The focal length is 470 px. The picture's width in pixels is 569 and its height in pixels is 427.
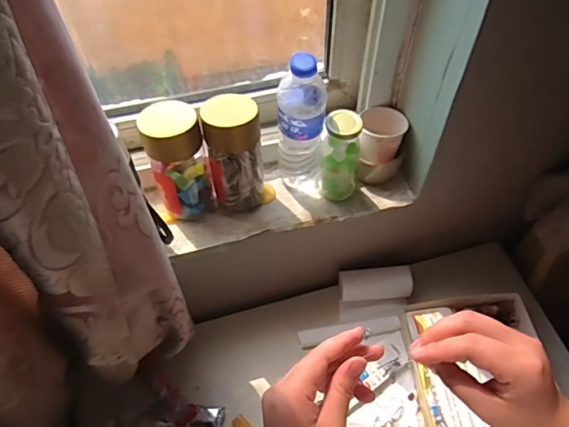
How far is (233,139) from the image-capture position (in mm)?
615

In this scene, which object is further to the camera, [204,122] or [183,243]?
[183,243]

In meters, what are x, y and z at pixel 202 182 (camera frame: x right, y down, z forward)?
(-0.110, -0.041, 0.672)

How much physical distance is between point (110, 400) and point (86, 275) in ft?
1.288

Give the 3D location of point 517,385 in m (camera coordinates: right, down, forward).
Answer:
(0.158, 0.116, 0.300)

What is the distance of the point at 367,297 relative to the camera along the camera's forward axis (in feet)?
2.584

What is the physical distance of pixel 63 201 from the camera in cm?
33.4

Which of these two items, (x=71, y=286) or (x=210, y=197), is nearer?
(x=71, y=286)

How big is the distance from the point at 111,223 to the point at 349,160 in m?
0.350

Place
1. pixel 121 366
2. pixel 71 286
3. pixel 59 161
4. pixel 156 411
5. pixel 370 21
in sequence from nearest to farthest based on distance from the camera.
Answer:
pixel 59 161 < pixel 71 286 < pixel 121 366 < pixel 370 21 < pixel 156 411

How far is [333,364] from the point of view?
34.6 centimetres

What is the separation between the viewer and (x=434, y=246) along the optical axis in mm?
853

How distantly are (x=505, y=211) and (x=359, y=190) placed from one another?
11.88 inches

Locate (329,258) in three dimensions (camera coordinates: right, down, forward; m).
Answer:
(0.081, 0.079, 0.815)

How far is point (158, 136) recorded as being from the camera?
0.599 m

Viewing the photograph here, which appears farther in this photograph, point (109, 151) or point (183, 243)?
point (183, 243)

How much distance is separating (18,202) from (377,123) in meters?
0.523

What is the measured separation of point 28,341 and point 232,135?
0.334 m

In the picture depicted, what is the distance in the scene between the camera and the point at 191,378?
745mm

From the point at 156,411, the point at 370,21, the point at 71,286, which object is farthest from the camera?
the point at 156,411

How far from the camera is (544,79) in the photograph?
0.745 meters

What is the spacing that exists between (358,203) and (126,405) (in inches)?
18.10

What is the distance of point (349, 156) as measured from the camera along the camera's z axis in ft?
2.157
